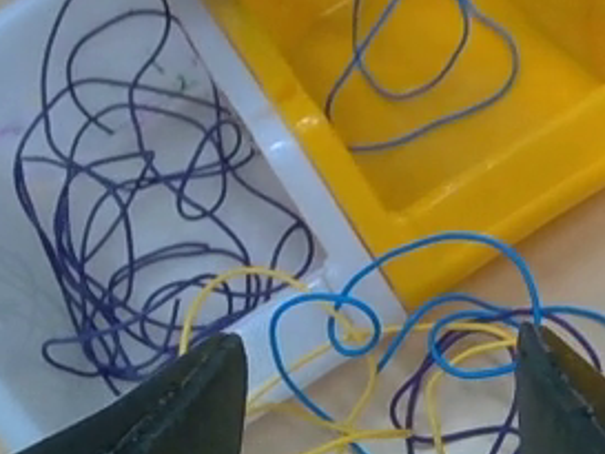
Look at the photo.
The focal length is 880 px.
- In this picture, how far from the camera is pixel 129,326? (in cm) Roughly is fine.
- about 33 cm
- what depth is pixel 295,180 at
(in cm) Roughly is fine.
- about 26 cm
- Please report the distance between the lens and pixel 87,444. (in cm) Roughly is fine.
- about 10 cm
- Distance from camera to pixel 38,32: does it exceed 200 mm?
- yep
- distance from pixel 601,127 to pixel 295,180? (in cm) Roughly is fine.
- about 10 cm
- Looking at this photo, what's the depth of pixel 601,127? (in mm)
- about 266 mm
